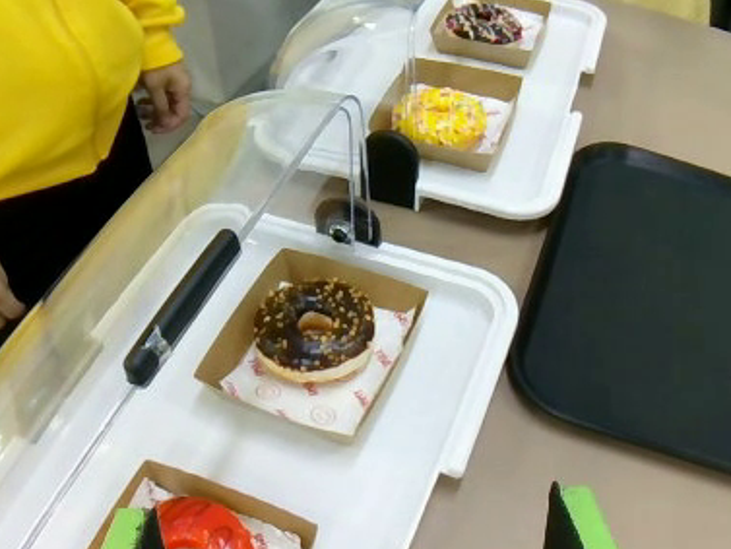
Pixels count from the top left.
(1) distance camera the point at [536, 84]
[millimeters] No need to be exact.
Solution: 762 mm
(2) Which is further off, the point at [371, 272] or the point at [161, 485]?
Solution: the point at [371, 272]
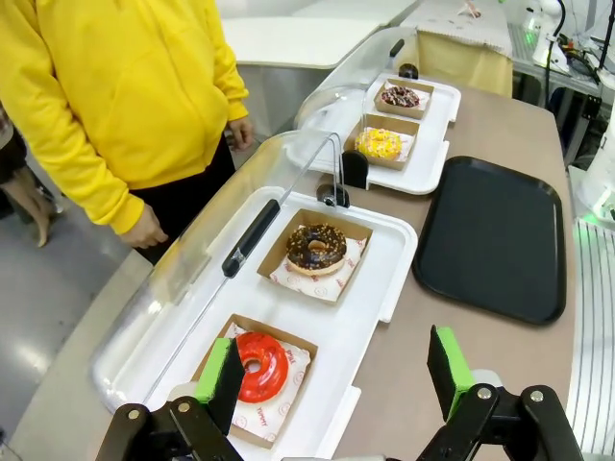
(3) distance camera the point at [194, 292]
[millimeters] No need to be exact.
Solution: 519 mm
(4) Which is further off, the point at [68, 259] or the point at [303, 303]?
Solution: the point at [68, 259]
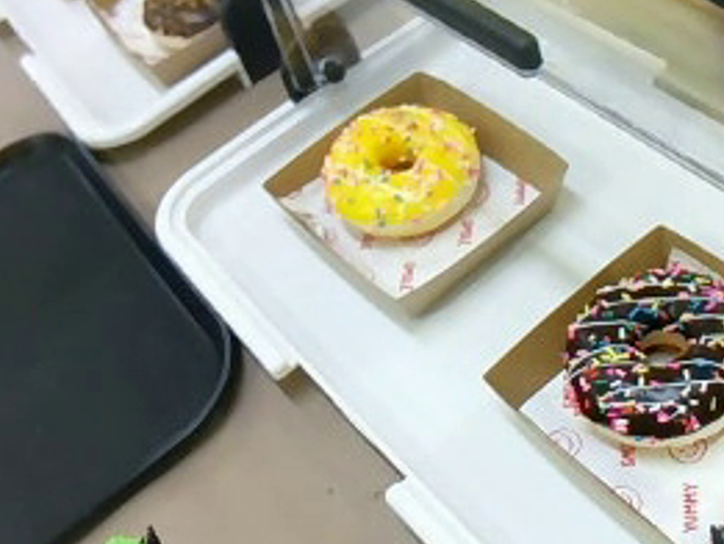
(5) distance camera the point at [592, 448]
[millimeters] No need to be exact.
Solution: 467 mm
(6) Which is further off, the point at [170, 98] or the point at [251, 442]?
Solution: the point at [170, 98]
